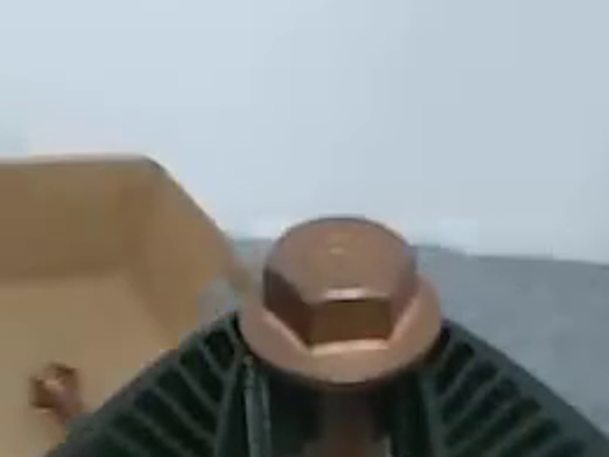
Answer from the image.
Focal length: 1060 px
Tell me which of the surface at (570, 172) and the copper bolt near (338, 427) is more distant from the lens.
the surface at (570, 172)
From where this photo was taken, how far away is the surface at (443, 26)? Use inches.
23.3 in
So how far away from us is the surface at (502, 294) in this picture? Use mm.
652 mm
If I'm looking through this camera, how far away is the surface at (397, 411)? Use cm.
11.7 cm
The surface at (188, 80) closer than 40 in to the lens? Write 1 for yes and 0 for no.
1
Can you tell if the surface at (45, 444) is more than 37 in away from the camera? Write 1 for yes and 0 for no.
0
